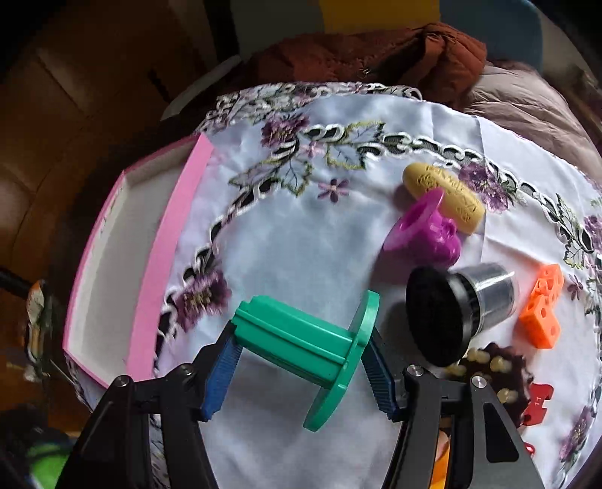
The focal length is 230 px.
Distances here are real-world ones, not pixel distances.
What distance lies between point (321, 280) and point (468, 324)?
0.101 meters

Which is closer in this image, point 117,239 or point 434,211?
point 434,211

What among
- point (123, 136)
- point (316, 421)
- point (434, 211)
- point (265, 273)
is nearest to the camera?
point (316, 421)

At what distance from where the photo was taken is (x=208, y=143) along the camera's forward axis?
0.818 feet

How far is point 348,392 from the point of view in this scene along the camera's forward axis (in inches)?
4.99

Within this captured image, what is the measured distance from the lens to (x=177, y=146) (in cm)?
25.0

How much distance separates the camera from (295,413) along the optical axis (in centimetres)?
12.7

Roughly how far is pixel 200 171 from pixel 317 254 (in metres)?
0.180

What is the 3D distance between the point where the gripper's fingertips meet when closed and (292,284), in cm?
4.1

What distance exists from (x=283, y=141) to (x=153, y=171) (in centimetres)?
20.7

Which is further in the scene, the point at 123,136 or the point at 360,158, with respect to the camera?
the point at 123,136

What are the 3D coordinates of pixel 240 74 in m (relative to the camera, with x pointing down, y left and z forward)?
(-0.666, 0.207, 0.592)

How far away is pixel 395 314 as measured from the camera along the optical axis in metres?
0.140

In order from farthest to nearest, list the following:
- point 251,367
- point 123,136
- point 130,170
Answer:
point 123,136 > point 130,170 > point 251,367

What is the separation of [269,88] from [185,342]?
361mm

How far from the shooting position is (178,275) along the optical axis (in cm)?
20.0

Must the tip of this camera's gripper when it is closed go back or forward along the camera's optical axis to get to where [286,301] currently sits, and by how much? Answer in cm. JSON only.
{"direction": "forward", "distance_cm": 3.0}

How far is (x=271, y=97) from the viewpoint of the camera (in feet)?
0.920

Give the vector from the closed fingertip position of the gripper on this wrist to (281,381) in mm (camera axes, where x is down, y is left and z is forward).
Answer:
(40, 13, 9)

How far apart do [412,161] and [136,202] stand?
1.171 feet

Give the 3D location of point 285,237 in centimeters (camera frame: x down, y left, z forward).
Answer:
(-2.0, 1.1, 17.9)

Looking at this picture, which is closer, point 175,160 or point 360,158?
point 360,158

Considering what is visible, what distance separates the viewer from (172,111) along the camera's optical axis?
528mm

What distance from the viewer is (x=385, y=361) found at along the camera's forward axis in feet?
0.271

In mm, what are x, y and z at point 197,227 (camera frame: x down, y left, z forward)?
(-37, 104, 217)

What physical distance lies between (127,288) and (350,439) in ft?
0.840

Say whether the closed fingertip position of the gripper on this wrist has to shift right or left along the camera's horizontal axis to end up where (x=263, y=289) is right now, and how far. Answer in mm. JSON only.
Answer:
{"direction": "left", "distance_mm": 27}
